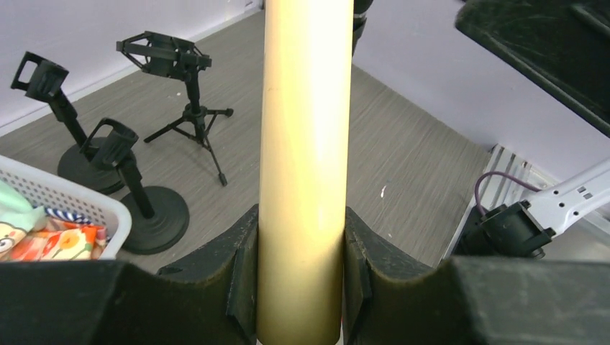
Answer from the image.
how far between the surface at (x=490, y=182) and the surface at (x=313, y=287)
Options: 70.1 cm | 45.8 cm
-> 70.1 cm
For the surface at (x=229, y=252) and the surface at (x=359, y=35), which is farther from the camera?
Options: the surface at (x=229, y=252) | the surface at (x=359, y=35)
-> the surface at (x=359, y=35)
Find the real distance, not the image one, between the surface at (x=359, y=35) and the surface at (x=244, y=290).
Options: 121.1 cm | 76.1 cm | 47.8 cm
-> 47.8 cm
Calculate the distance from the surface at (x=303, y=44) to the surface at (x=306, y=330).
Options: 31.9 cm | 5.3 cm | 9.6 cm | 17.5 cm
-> 9.6 cm
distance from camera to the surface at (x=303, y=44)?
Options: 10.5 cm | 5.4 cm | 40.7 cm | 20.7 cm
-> 10.5 cm
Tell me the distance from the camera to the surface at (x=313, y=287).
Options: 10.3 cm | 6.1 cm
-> 10.3 cm
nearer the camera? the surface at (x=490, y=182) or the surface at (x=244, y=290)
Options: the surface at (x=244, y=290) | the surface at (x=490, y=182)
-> the surface at (x=244, y=290)
